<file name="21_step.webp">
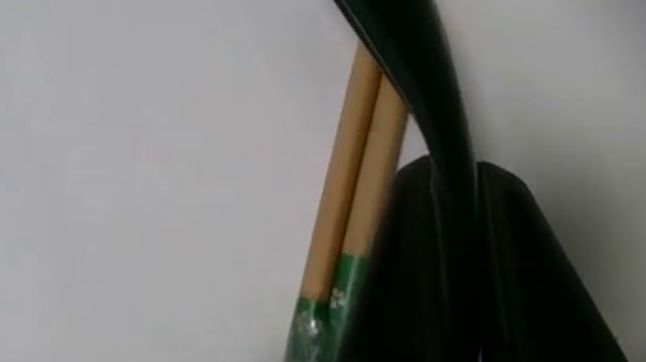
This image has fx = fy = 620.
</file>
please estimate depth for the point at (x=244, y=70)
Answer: 14.2 cm
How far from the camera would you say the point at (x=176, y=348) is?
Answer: 13.5 cm
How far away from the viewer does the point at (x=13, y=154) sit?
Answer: 14.5 cm
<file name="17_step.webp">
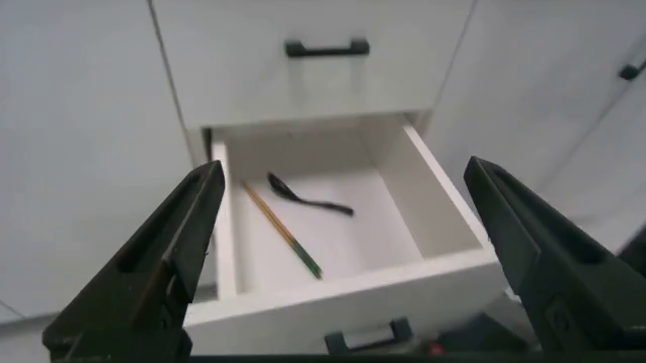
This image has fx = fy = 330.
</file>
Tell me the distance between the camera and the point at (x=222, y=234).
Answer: 39.4 cm
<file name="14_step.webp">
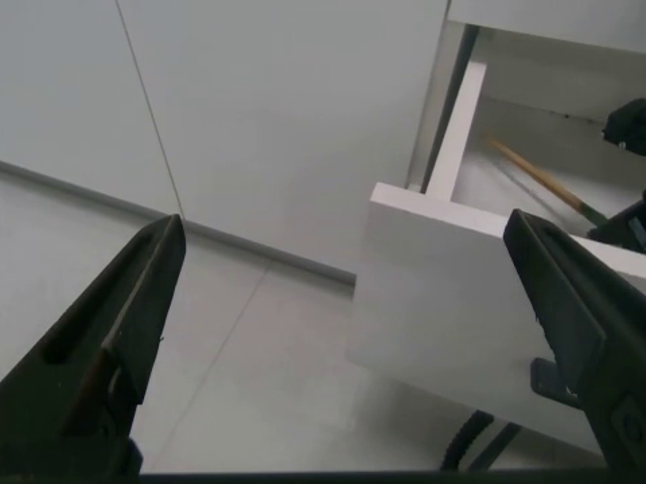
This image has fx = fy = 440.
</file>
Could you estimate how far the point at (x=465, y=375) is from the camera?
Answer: 36.5 cm
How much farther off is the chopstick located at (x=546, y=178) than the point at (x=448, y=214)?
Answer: 23.9 cm
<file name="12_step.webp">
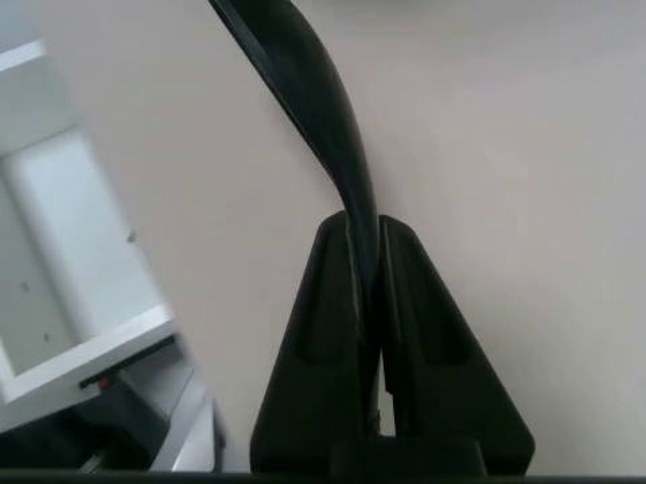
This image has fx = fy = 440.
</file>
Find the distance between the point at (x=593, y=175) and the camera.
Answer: 20.7 cm
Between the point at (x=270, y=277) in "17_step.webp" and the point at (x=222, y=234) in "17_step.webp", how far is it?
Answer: 10.2 cm
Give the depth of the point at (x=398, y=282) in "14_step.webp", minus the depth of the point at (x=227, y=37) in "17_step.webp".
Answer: -6.7 cm
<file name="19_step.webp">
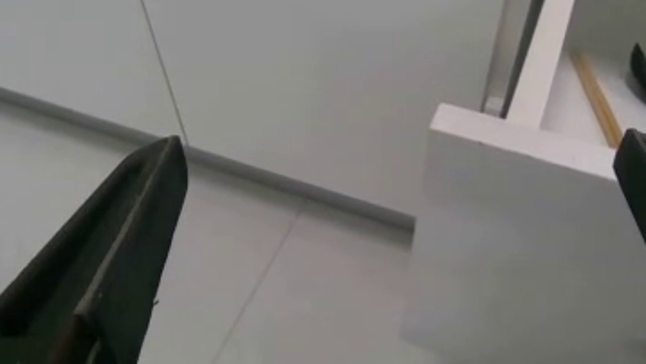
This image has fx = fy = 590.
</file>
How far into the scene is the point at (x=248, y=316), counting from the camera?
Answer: 76.2 cm
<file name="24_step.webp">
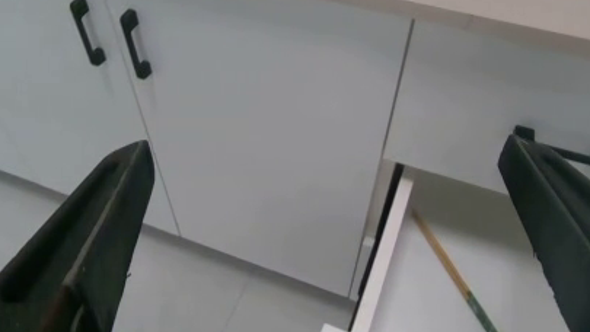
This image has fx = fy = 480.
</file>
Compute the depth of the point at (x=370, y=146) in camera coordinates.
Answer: 59.0 cm
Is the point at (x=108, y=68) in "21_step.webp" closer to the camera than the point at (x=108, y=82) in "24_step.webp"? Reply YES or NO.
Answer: YES
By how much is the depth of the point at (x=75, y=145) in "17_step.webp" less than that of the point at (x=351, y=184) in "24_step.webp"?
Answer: 23.7 cm
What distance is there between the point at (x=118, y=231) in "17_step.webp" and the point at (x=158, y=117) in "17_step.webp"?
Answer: 26.2 cm
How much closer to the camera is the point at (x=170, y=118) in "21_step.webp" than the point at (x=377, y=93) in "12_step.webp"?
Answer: 5.7 cm
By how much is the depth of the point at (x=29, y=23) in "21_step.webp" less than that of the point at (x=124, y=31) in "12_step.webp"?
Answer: 3.9 cm
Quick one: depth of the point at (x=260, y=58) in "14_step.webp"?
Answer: 48.4 cm
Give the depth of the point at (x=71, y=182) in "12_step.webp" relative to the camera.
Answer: 57.5 cm
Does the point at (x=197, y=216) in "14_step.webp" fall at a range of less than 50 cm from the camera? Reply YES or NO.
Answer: NO
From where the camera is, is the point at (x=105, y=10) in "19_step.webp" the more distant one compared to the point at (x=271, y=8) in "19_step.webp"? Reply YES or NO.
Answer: YES
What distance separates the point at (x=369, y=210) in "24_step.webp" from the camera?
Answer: 68.6 cm
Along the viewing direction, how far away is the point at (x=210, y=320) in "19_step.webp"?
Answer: 76.0 cm
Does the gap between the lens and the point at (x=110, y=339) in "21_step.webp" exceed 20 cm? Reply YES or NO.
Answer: NO
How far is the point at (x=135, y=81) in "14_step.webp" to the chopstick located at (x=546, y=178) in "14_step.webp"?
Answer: 52.6 cm
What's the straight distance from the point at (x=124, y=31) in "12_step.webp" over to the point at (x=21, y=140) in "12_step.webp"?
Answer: 47.8 cm
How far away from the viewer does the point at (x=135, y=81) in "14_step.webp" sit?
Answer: 57.1 cm
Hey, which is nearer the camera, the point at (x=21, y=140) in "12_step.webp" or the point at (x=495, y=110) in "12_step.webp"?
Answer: the point at (x=495, y=110) in "12_step.webp"
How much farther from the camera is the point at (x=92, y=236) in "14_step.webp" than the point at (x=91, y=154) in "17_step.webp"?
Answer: 44.1 cm
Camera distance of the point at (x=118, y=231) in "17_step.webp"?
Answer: 56.0 cm
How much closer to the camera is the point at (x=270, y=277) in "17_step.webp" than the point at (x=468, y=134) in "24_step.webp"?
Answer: 7.3 cm
